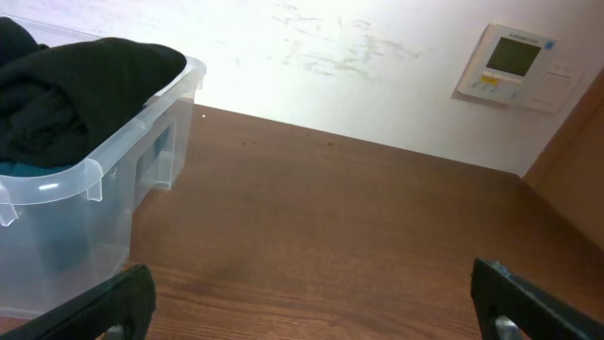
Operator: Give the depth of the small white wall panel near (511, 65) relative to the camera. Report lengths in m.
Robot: 0.549 meters
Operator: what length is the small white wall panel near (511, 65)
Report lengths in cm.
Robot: 7.7 centimeters
